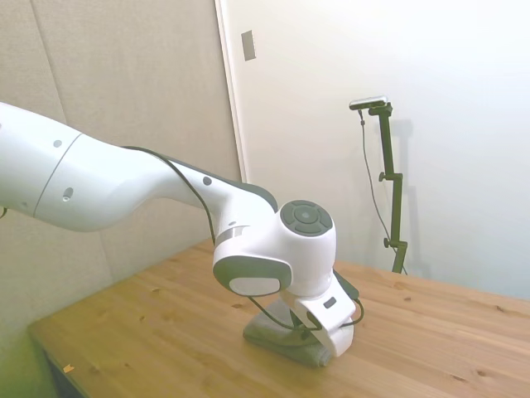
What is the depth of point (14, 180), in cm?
32.1
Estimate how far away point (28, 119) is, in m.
0.34
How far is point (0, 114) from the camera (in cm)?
32.4
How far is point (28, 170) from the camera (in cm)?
32.2
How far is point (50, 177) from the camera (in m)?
0.33
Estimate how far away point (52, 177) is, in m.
0.34
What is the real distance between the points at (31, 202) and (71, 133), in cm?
8.4
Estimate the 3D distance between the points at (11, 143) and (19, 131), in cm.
1.4
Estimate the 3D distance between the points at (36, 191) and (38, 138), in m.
0.06
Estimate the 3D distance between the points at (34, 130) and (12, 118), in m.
0.02
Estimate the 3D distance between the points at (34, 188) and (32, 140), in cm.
4.8
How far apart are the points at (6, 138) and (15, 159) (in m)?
0.02
